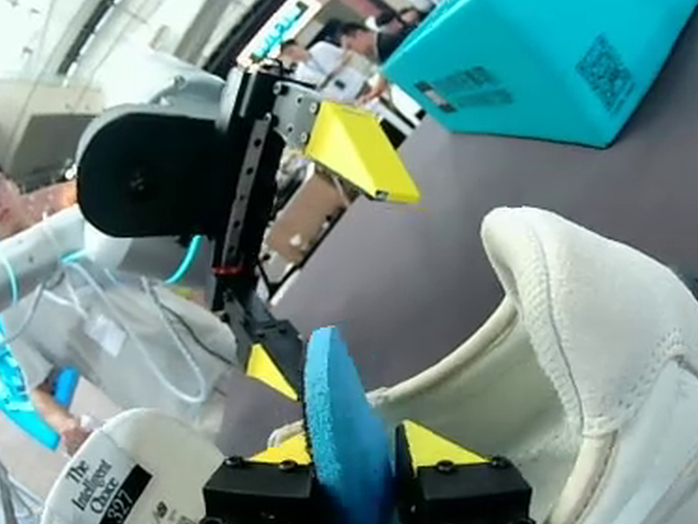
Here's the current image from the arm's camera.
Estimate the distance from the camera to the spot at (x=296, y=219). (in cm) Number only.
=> 262.5
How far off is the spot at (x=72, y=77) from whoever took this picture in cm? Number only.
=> 436.1
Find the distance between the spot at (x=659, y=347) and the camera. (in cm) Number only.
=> 6.0
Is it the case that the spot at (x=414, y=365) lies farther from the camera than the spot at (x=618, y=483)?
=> Yep
